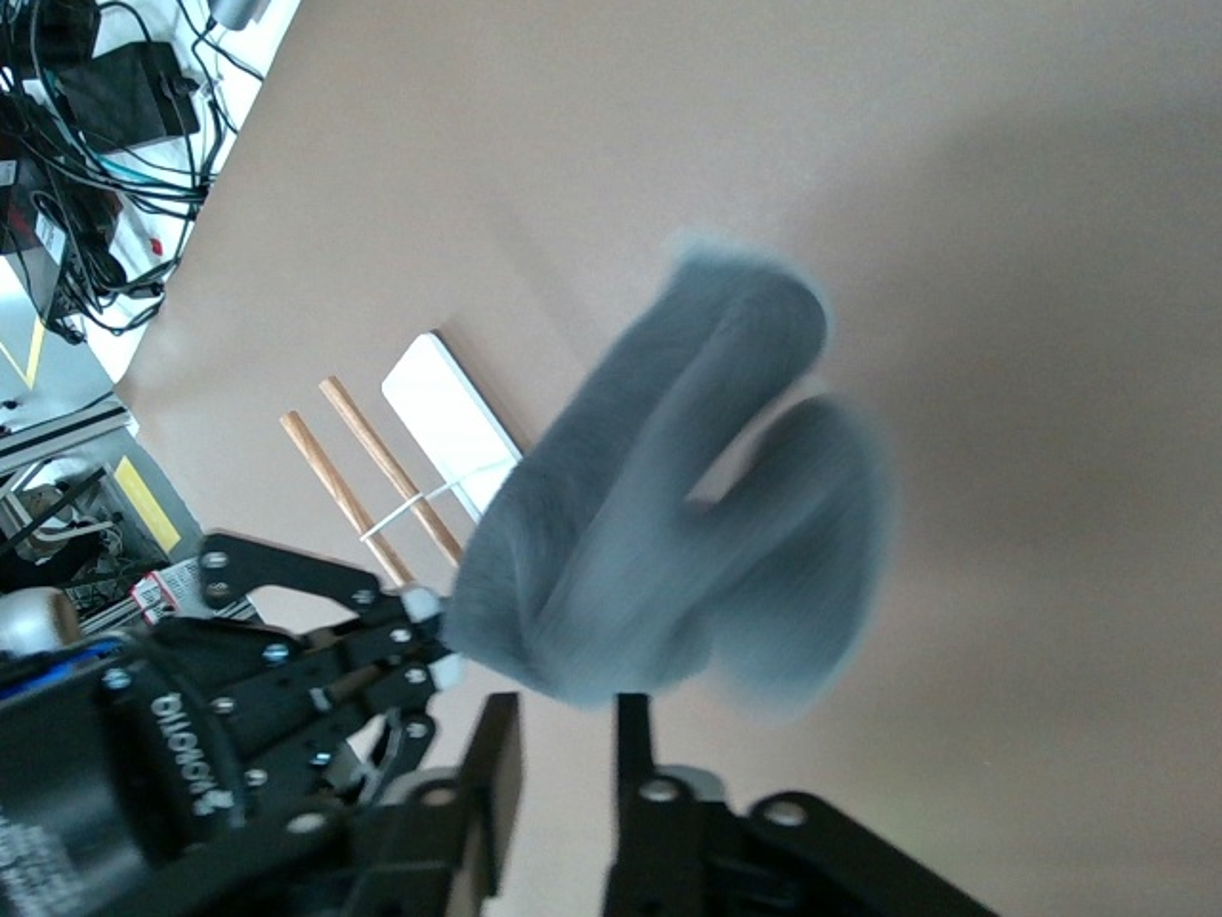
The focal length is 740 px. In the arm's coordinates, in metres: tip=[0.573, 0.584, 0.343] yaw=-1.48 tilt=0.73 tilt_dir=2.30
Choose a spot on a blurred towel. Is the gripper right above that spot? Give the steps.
Blurred towel: at (671, 518)
Going straight down, the gripper lands at: (660, 630)
Error right in the image ≈ -0.006 m
Error up in the image ≈ 0.027 m
Image right, in the arm's axes = (cos(yaw), sin(yaw)) = (cos(-1.48), sin(-1.48)) = (0.091, -0.996)
Image up, in the arm's axes = (-sin(yaw), cos(yaw)) = (0.996, 0.091)
Move = error right * image right + error up * image up = -0.006 * (0.091, -0.996) + 0.027 * (0.996, 0.091) = (0.026, 0.008) m
New position = tip + move = (0.573, 0.584) + (0.026, 0.008) = (0.599, 0.592) m
Distance to move = sqrt(0.026^2 + 0.008^2) = 0.027 m
Lined up (within 0.02 m)? 0.027 >= 0.02, so no
